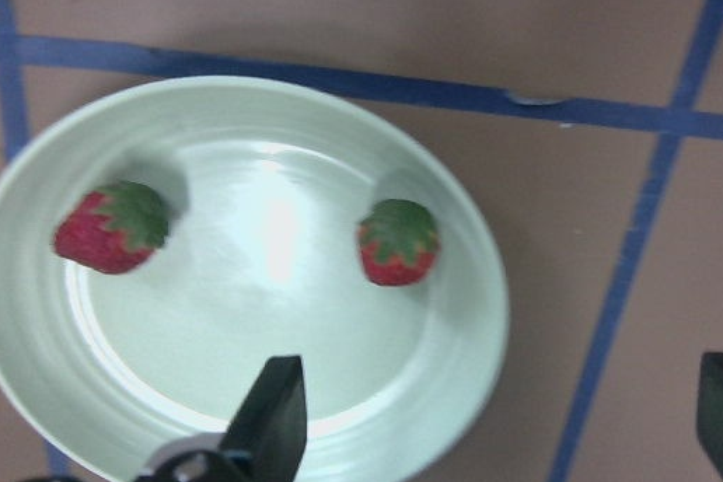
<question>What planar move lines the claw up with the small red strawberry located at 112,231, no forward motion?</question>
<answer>Left 12.5 centimeters, up 1.8 centimeters.</answer>
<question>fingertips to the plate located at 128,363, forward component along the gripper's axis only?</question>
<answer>Roughly 10.2 centimeters.</answer>
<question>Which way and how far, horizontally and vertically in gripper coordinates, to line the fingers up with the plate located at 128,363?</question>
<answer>Left 14.9 centimeters, down 4.9 centimeters.</answer>
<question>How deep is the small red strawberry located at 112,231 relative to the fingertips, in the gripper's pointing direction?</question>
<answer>Roughly 6.0 centimeters.</answer>
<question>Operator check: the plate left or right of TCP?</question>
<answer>Left.</answer>
